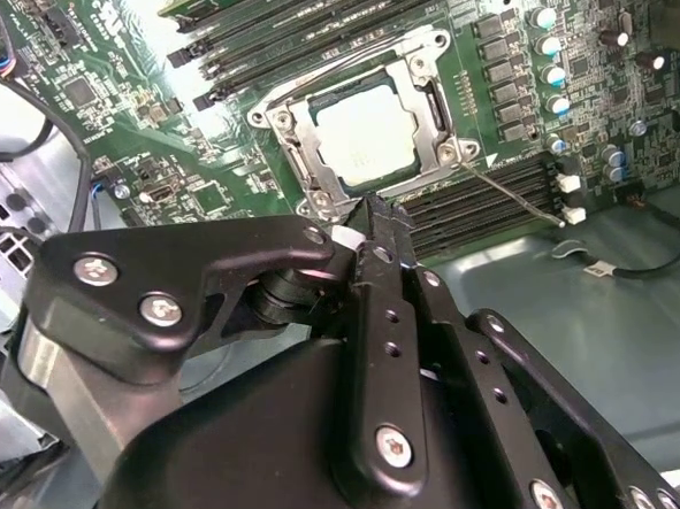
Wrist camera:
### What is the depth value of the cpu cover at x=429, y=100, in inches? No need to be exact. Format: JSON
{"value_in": 8}

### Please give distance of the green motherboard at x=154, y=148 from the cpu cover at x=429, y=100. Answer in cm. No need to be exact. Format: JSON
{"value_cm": 14}

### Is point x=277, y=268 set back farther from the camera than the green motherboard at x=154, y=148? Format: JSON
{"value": false}

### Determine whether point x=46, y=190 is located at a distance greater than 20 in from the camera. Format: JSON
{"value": false}

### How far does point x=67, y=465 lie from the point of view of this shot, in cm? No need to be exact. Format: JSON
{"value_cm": 26}

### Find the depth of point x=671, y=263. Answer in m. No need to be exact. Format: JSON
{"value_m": 0.20}

